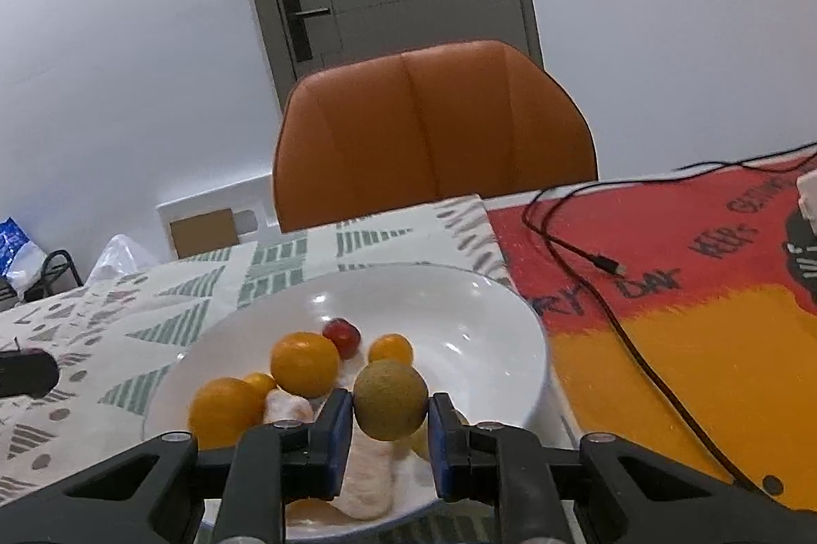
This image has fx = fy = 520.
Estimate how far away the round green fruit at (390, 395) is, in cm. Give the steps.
Actual size ≈ 2.2 cm
Edge pixels: (390, 359), (390, 441)
Size in the image = 441 − 359 = 82 px
Distance = focal length × actual size ÷ size in the image = 520 × 2.2 ÷ 82 = 14.0 cm
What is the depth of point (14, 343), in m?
0.448
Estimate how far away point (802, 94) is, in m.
0.528
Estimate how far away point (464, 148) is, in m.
0.771
